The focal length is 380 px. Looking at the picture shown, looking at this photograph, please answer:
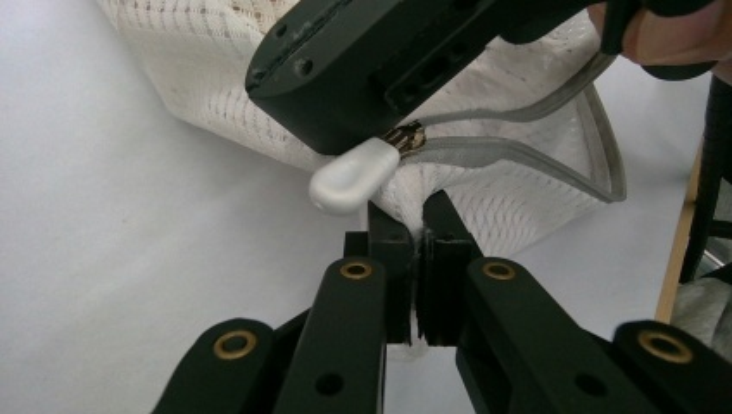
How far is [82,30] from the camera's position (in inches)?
6.80

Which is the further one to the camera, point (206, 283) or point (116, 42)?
point (116, 42)

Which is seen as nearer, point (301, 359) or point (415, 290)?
point (301, 359)

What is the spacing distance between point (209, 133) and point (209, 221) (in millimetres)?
43

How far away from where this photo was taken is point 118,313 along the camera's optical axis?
0.129m

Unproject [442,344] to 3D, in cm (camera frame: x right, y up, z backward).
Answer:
(1.8, -3.2, -8.7)

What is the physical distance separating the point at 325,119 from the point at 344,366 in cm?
6.4

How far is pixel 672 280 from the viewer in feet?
0.691

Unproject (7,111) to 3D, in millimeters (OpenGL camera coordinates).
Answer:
(-142, 38, -148)

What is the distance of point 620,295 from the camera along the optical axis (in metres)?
0.193

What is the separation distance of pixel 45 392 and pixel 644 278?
0.266 m

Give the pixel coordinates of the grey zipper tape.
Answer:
(525, 156)

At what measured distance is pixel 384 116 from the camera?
0.332 feet

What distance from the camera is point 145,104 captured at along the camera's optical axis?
16.6 centimetres

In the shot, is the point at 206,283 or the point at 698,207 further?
the point at 698,207

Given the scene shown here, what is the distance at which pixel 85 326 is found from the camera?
0.409 feet

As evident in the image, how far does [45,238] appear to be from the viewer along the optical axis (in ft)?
0.435

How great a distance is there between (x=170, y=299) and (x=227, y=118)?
7.1 centimetres
